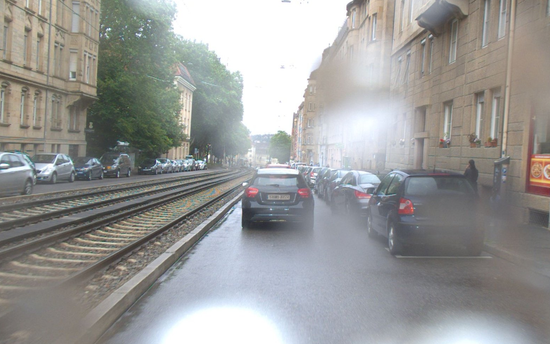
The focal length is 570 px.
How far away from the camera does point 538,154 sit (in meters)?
15.1

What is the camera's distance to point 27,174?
63.0 ft

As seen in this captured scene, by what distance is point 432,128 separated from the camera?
24.7m

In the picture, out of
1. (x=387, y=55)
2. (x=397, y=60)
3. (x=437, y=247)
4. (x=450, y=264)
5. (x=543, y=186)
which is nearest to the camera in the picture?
(x=450, y=264)

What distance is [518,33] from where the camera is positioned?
53.2 feet

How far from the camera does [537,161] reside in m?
15.2

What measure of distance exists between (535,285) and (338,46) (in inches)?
2456

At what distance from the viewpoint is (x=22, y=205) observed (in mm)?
15703

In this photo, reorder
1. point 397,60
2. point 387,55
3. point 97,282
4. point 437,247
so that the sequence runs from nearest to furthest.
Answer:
1. point 97,282
2. point 437,247
3. point 397,60
4. point 387,55

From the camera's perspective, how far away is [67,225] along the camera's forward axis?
40.2 feet

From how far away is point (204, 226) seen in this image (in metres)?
13.0

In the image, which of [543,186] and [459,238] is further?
[543,186]

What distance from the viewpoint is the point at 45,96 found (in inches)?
1568

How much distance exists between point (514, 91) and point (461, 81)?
4.86 meters

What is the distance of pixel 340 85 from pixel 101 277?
59.5m

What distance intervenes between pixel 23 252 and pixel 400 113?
84.6 feet

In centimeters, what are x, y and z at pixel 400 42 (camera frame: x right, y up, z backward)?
(729, 718, -3283)

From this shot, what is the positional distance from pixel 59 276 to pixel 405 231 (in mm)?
5487

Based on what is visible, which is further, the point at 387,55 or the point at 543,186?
the point at 387,55

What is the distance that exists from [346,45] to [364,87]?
16.6 metres

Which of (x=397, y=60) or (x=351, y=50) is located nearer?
(x=397, y=60)

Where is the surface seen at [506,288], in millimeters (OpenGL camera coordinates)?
(2993, -1430, -7268)

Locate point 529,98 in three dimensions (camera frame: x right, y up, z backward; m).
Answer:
(7.00, 1.92, -15.41)
